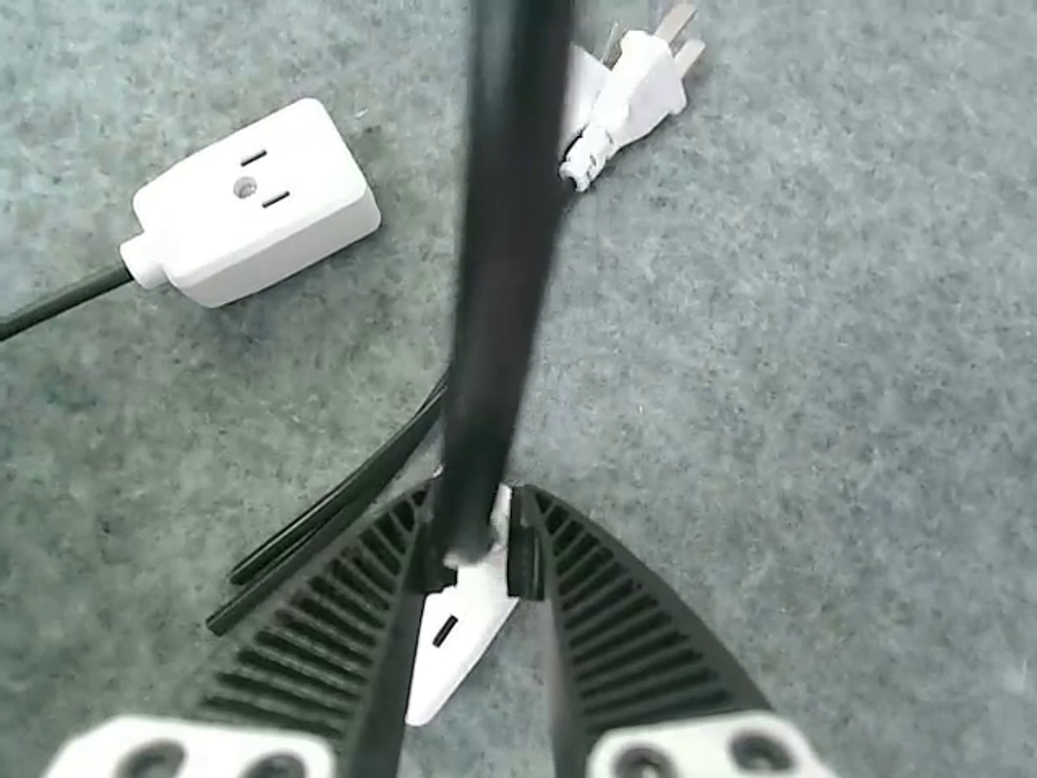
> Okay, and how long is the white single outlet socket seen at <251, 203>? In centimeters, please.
A ruler laid along the white single outlet socket seen at <251, 203> would read about 5.5 cm.
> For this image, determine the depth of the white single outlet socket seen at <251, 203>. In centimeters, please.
The z-distance from the camera to the white single outlet socket seen at <251, 203> is 16.2 cm.
